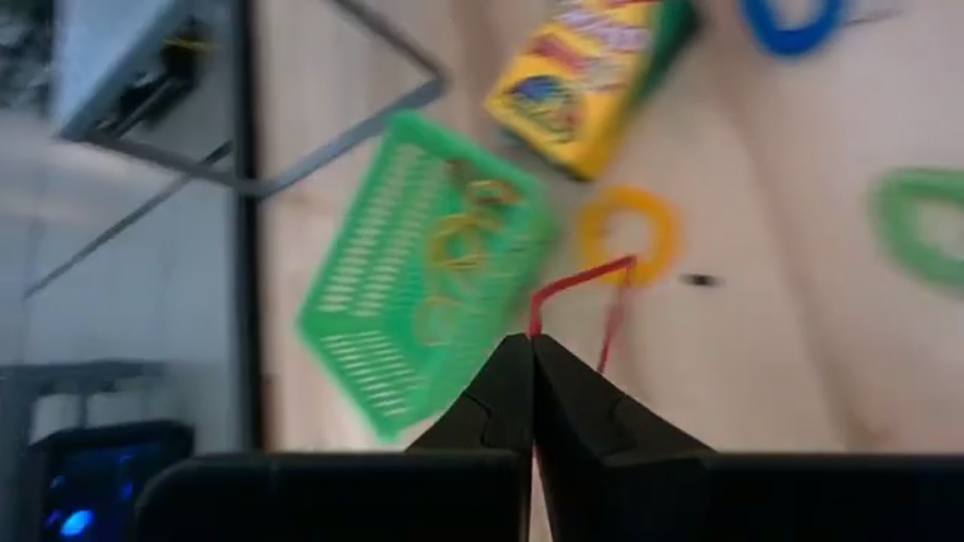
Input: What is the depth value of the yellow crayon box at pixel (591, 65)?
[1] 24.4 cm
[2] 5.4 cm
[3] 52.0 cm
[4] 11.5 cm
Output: 1
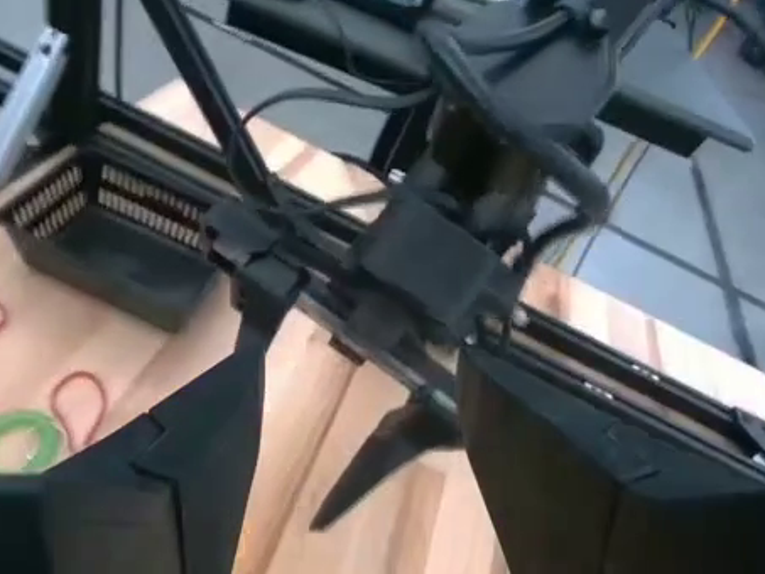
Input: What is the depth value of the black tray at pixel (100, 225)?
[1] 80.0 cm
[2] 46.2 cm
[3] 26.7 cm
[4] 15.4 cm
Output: 2
